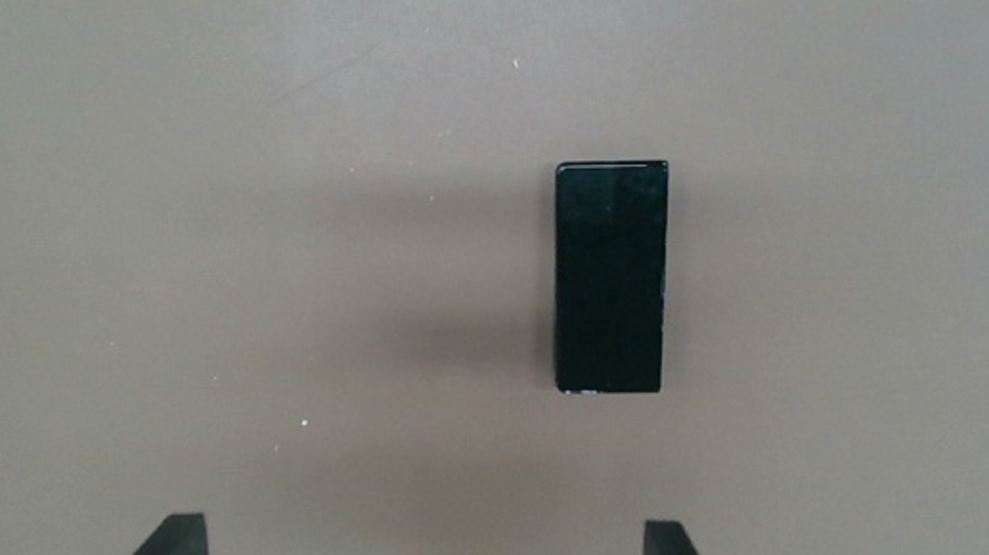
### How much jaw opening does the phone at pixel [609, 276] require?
Around 7.1 cm, I'd say.

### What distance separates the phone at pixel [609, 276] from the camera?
Its depth is about 48.5 cm.

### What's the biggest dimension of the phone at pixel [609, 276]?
It measures roughly 15.6 cm.

